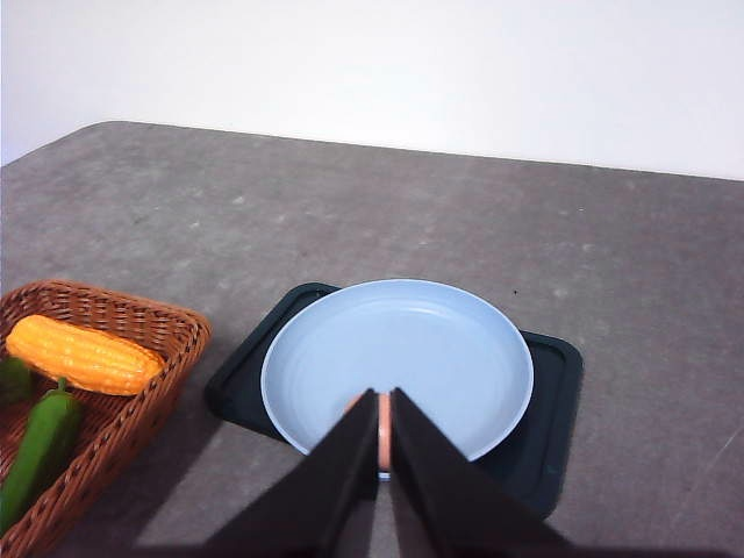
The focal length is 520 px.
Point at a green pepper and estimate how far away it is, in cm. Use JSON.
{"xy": [16, 388], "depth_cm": 39.4}
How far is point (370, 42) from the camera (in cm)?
71.3
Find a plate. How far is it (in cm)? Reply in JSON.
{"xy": [424, 337], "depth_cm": 44.0}
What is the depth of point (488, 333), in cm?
42.7
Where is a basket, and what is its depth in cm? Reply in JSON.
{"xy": [120, 424], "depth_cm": 32.6}
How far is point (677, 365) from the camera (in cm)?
41.3
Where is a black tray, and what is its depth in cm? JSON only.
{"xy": [526, 464], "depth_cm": 34.8}
